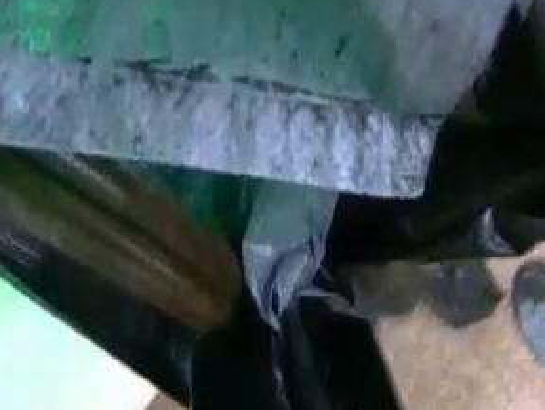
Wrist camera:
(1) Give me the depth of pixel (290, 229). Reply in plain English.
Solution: The distance from the camera to pixel (290, 229) is 12 centimetres.
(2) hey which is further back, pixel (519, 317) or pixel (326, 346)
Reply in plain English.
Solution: Between pixel (326, 346) and pixel (519, 317), the one that lies farther from the camera is pixel (519, 317).
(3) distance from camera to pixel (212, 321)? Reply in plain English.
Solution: Looking through the camera, pixel (212, 321) is about 12 centimetres away.
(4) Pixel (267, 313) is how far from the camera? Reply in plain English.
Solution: The photo places pixel (267, 313) at a depth of 12 centimetres.
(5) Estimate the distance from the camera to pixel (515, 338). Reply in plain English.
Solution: By my estimate, pixel (515, 338) is 42 centimetres from the camera.
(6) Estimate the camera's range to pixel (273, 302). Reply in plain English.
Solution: By my estimate, pixel (273, 302) is 12 centimetres from the camera.
